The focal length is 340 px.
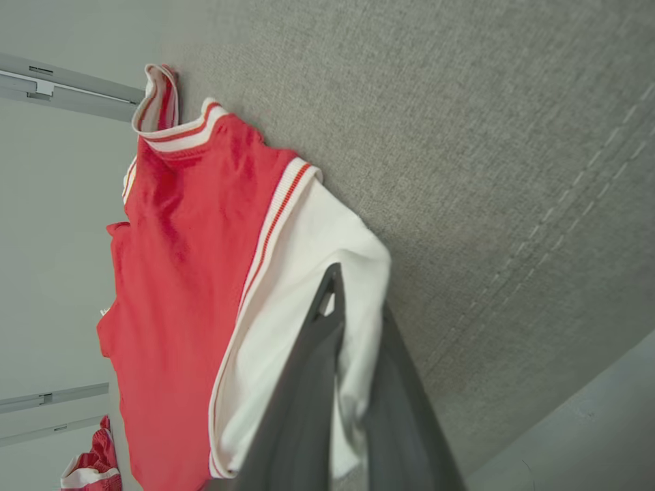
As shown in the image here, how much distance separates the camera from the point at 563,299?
96mm

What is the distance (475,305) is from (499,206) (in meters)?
0.032

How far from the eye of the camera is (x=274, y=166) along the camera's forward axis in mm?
150

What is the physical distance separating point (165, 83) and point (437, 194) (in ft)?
0.717

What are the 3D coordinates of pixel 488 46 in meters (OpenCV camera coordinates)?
(0.042, -0.052, 0.086)

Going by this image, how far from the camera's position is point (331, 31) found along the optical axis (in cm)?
12.3

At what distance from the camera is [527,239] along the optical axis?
0.092 metres

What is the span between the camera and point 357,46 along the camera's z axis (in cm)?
11.4

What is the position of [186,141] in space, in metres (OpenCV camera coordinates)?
(-0.085, -0.063, 0.204)

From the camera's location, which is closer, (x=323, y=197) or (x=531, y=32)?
(x=531, y=32)

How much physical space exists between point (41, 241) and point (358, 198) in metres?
0.883

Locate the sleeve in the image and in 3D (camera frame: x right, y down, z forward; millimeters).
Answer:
[308,272], at (-7, 11, 135)

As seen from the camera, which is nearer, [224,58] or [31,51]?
[224,58]

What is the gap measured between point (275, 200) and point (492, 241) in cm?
8.5

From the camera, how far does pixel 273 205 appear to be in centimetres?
14.4

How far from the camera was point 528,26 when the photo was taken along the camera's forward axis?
0.260 feet

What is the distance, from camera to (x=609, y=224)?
8.3cm

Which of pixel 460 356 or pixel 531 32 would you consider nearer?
pixel 531 32
